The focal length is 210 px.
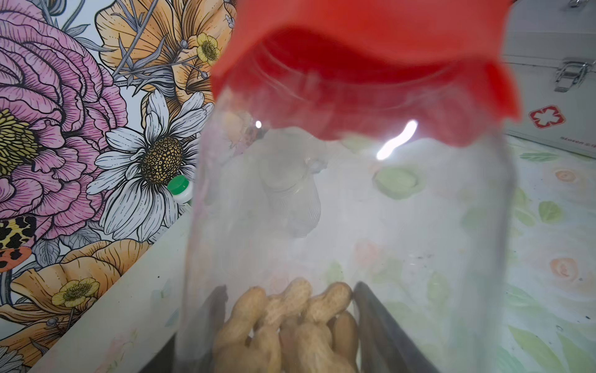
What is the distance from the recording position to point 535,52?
0.306 m

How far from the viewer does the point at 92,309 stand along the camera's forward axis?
1.356ft

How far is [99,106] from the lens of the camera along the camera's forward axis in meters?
0.363

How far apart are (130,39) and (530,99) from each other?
68.7 centimetres

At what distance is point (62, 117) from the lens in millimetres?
334

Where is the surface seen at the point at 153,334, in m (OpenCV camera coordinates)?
(-0.232, 0.243, 0.350)

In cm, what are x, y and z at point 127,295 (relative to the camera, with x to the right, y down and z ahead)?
(-32.3, 21.2, 41.2)

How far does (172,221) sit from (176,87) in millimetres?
292

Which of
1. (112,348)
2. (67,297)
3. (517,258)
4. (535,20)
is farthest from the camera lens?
(67,297)

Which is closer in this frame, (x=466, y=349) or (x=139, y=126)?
(x=466, y=349)

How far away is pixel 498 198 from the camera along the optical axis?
0.327 m

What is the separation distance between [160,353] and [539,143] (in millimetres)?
569

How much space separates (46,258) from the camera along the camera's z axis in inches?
14.11

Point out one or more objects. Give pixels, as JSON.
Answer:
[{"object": "peanuts", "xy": [287, 325]}, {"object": "clear jar", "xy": [355, 209]}]

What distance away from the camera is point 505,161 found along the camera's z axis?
36.0 cm

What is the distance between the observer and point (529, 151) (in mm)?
362

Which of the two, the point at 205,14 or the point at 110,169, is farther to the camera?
the point at 205,14

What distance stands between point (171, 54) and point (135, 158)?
210 mm
